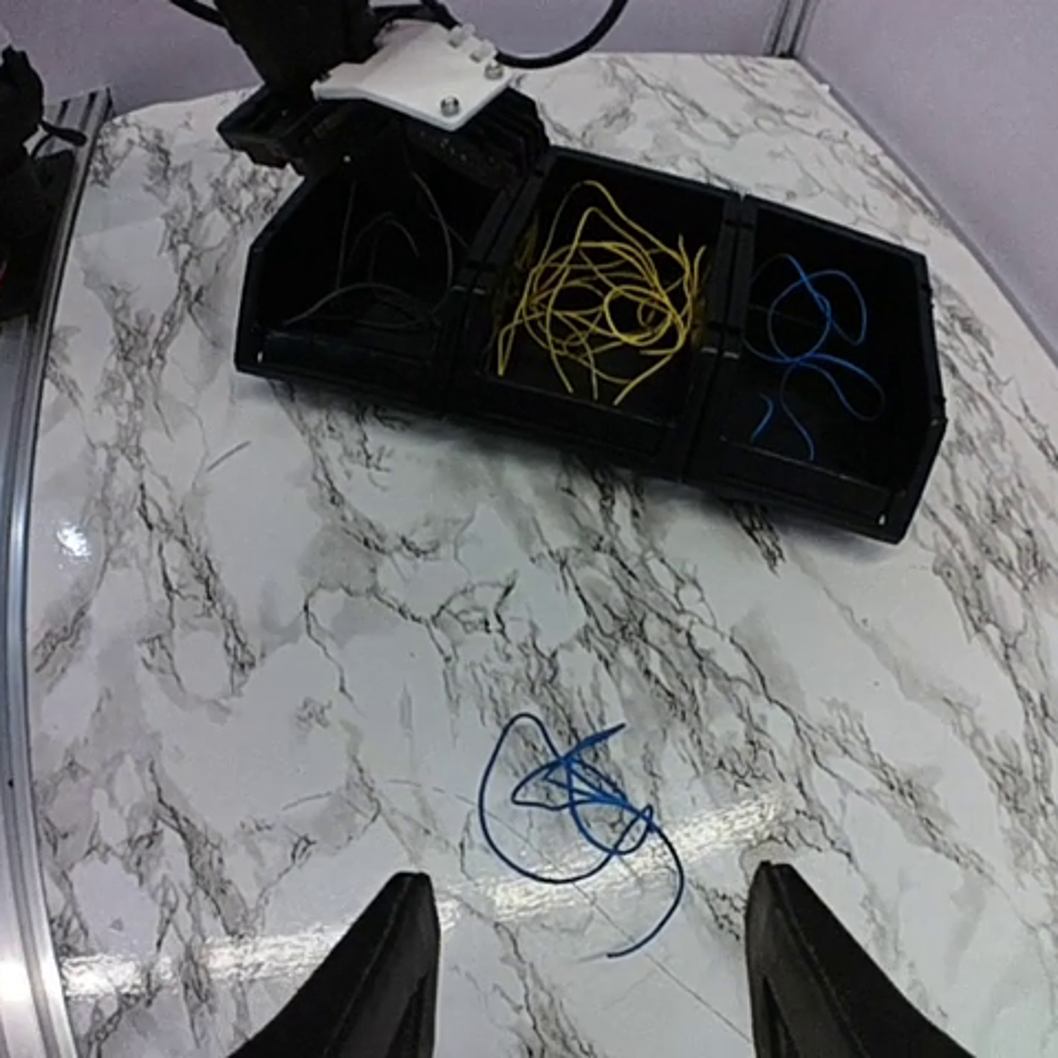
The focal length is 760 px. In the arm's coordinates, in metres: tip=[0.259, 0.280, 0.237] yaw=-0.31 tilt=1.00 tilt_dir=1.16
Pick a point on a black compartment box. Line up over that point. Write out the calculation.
Black compartment box: pixel (746, 468)
Going straight down, the gripper lands at: (509, 927)
Error right in the image ≈ 0.108 m
Error up in the image ≈ 0.208 m
Image right, in the arm's axes = (cos(yaw), sin(yaw)) = (cos(-0.31), sin(-0.31)) = (0.952, -0.305)
Image up, in the arm's axes = (-sin(yaw), cos(yaw)) = (0.305, 0.952)
Move = error right * image right + error up * image up = 0.108 * (0.952, -0.305) + 0.208 * (0.305, 0.952) = (0.166, 0.165) m
Target = tip + move = (0.259, 0.280) + (0.166, 0.165) = (0.425, 0.445) m
Distance to move = sqrt(0.166^2 + 0.165^2) = 0.234 m
Lined up before moving (within 0.02 m)? 0.234 >= 0.02, so no
